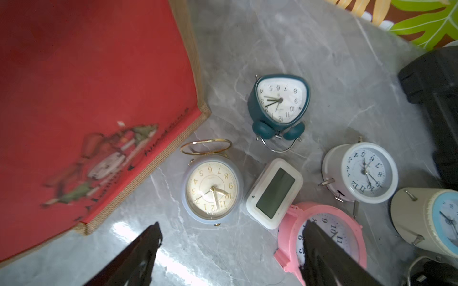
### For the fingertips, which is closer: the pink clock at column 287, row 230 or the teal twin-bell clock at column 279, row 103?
the pink clock

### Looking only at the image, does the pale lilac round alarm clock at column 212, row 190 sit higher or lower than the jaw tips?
higher

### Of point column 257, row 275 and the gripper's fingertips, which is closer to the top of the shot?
the gripper's fingertips

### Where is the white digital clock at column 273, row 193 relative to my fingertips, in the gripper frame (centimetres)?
right: 6.4 cm, down: 7.7 cm, forward: 11.5 cm

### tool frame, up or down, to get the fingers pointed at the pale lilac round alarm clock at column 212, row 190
down

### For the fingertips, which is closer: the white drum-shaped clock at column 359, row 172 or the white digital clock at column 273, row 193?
the white digital clock

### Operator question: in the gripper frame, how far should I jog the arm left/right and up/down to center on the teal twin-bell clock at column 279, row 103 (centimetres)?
right: 7.7 cm, up: 2.8 cm

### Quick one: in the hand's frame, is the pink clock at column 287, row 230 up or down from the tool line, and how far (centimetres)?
down: 11.2 cm

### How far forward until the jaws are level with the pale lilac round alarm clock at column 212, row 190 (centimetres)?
roughly 10.1 cm

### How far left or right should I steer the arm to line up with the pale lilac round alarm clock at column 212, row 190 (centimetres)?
left: 2.2 cm

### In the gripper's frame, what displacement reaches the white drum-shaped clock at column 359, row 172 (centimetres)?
right: 19.4 cm, down: 5.6 cm, forward: 13.5 cm

